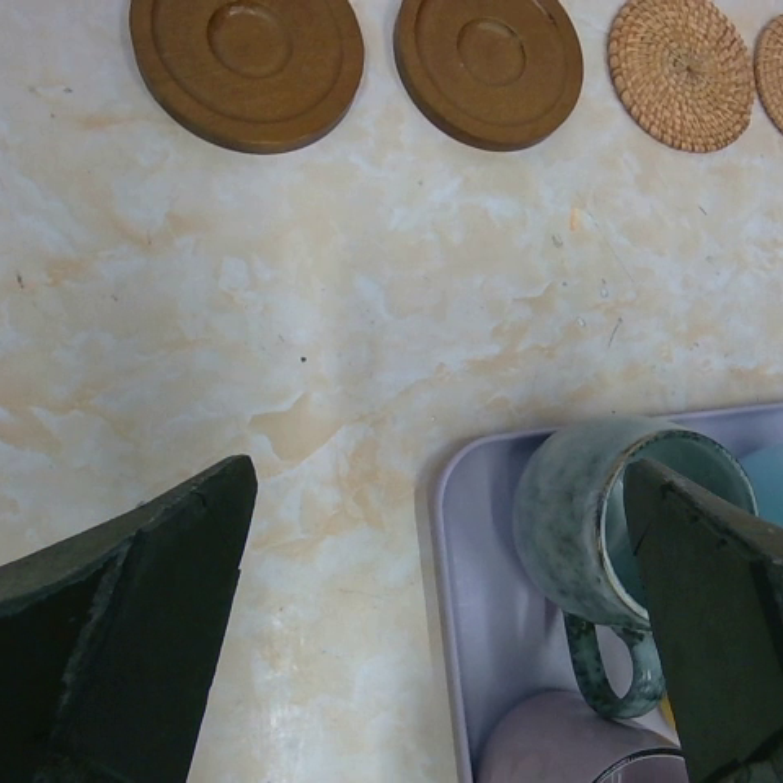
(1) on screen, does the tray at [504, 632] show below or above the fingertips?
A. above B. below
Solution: B
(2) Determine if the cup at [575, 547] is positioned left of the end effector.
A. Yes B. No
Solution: B
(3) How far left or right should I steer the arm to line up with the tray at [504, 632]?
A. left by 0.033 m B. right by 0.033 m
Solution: B
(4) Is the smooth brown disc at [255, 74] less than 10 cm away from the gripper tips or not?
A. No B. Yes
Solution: A
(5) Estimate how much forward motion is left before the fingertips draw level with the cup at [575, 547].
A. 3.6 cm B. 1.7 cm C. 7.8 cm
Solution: A
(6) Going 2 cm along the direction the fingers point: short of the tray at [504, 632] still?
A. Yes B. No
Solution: A
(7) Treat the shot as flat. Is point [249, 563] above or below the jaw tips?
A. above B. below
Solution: B
